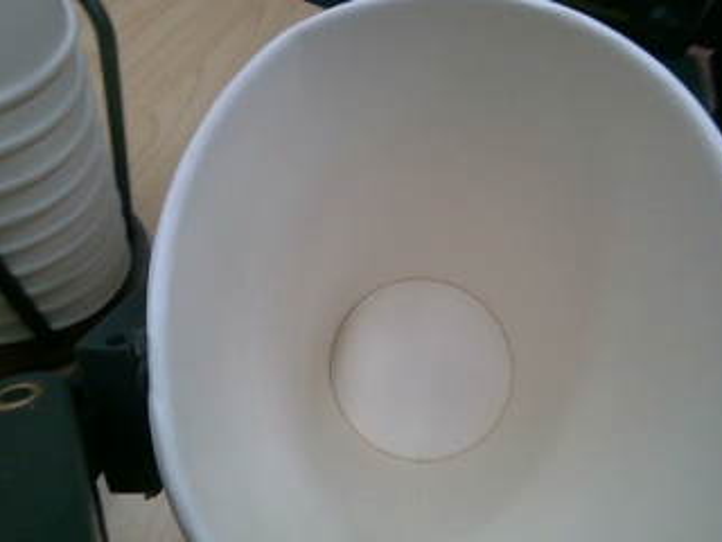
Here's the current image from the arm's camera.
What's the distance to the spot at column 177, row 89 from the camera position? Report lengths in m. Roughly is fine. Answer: 0.34 m
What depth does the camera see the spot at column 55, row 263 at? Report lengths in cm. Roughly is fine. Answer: 18 cm
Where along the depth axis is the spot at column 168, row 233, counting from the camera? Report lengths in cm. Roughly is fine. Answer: 7 cm
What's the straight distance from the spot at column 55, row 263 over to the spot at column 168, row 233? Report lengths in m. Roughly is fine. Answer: 0.14 m
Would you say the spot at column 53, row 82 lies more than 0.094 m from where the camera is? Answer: Yes
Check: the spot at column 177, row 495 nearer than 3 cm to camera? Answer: No
